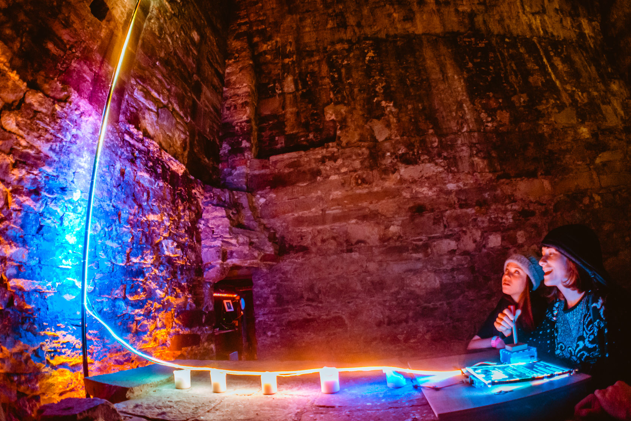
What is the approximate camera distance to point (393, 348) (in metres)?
3.65

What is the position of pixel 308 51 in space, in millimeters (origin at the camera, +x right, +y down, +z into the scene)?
(-104, -2360, 4704)

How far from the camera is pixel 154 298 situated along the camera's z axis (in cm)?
287

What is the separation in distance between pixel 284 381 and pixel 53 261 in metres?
1.79

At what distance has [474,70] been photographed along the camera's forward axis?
4.40 metres

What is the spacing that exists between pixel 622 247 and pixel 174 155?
5273 millimetres

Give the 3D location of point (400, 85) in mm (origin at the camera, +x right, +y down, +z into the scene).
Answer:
(1179, -1726, 4375)

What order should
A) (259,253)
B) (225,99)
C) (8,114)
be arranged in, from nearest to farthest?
(8,114), (259,253), (225,99)

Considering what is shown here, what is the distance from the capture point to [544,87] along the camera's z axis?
14.1ft

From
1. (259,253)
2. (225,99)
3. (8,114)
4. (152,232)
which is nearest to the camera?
(8,114)

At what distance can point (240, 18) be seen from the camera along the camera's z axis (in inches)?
199

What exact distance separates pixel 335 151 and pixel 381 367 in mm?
2693

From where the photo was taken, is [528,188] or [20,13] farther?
[528,188]

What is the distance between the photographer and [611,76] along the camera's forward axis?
4462 mm

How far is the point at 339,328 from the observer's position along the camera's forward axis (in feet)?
12.3

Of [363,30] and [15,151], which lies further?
[363,30]

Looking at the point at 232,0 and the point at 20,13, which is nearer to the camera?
the point at 20,13

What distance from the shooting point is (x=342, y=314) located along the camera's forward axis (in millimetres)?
3761

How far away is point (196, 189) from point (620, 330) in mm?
3679

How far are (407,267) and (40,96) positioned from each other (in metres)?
3.68

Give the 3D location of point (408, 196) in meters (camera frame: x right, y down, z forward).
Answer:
(1.18, -0.18, 4.00)

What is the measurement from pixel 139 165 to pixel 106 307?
4.10ft

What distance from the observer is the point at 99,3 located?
2.69 m
